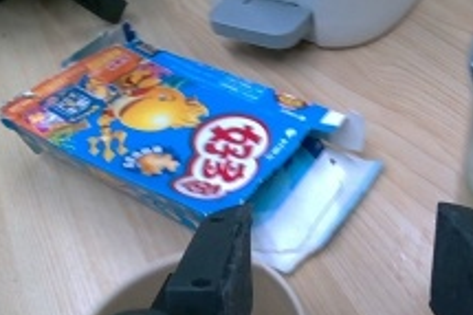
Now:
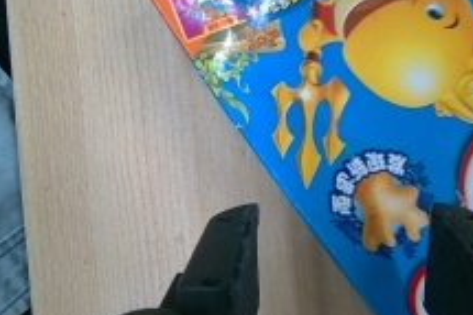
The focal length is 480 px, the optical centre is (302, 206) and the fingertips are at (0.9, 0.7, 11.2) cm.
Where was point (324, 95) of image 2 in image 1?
[114, 136]
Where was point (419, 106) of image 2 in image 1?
[163, 128]
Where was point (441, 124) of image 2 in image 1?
[176, 131]
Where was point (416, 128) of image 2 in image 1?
[164, 135]
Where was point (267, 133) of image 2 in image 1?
[86, 151]
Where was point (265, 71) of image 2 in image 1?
[82, 135]
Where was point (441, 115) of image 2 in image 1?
[175, 128]
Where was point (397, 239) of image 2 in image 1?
[162, 171]
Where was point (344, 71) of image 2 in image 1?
[122, 127]
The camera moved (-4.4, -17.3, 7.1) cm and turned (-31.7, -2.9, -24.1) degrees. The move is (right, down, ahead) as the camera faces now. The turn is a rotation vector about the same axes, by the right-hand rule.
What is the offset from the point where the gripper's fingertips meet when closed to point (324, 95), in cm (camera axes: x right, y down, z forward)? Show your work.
Match in image 1: (114, 136)
Lens distortion: small
Corrected for the turn = (114, 136) rotated by (31.7, 2.9, 24.1) degrees = (209, -285)
Disparity in y = -285 - 95 = -380 px
Pixels from centre = -285 - 206 = -491 px
Depth = (focal length · move down - pixels from centre · move ahead) / disparity = (480 · (-17.3) - (-491) · 7.1) / (-380) = (-8304 - (-3486.1)) / (-380) = -4817.9 / (-380) = 12.7 cm
Right of the camera = (x - centre x) · depth / focal length = (324 - 302) · 12.7 / 480 = 0.6 cm
Down from the camera = (y - centre y) · depth / focal length = (95 - 206) · 12.7 / 480 = -2.9 cm
Offset = (right, down, depth) - fingertips = (0.6, -2.9, 12.7) - (0.9, 0.7, 11.2) = (-0.3, -3.6, 1.5) cm
If I closed now, would that point be between the fingertips? no
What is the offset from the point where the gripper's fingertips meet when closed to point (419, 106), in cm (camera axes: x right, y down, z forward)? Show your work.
Match in image 1: (163, 128)
Lens distortion: small
Corrected for the turn = (163, 128) rotated by (31.7, 2.9, 24.1) degrees = (273, -269)
Disparity in y = -269 - 106 = -375 px
Pixels from centre = -269 - 206 = -475 px
Depth = (focal length · move down - pixels from centre · move ahead) / disparity = (480 · (-17.3) - (-475) · 7.1) / (-375) = (-8304 - (-3372.5)) / (-375) = -4931.5 / (-375) = 13.2 cm
Right of the camera = (x - centre x) · depth / focal length = (419 - 302) · 13.2 / 480 = 3.2 cm
Down from the camera = (y - centre y) · depth / focal length = (106 - 206) · 13.2 / 480 = -2.8 cm
Offset = (right, down, depth) - fingertips = (3.2, -2.8, 13.2) - (0.9, 0.7, 11.2) = (2.3, -3.5, 2.0) cm
If I closed now, would that point be between the fingertips? no
